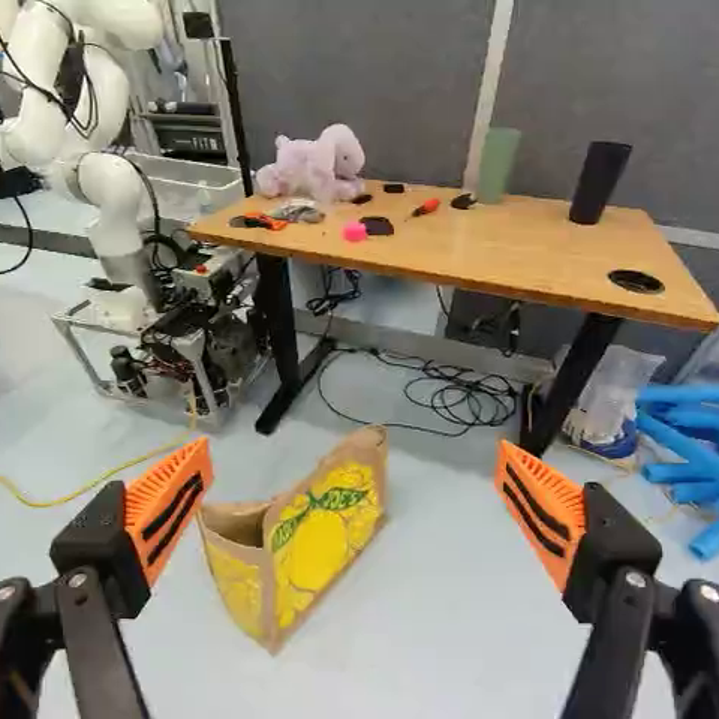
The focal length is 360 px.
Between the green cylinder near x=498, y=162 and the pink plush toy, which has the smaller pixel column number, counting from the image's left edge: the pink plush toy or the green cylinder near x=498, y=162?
The pink plush toy.
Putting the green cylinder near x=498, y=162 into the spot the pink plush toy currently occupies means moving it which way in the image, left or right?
Left.
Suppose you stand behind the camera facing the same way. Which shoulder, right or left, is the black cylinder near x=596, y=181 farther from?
Left.
